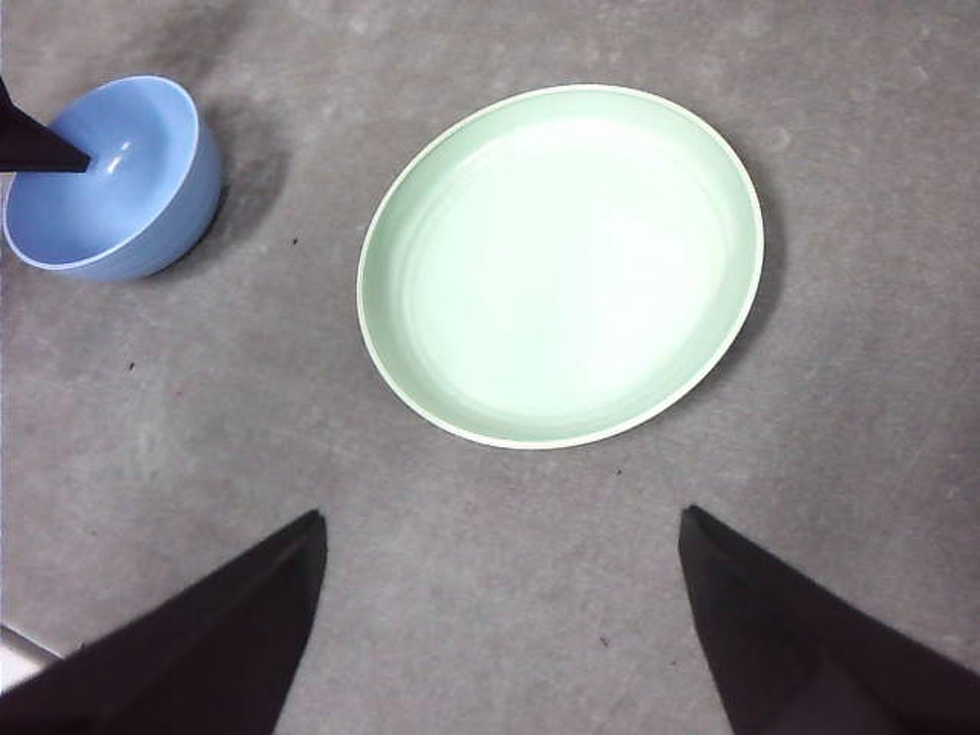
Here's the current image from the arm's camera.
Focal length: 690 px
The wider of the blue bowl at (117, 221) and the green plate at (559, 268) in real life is the green plate.
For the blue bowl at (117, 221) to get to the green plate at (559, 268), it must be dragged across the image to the right.
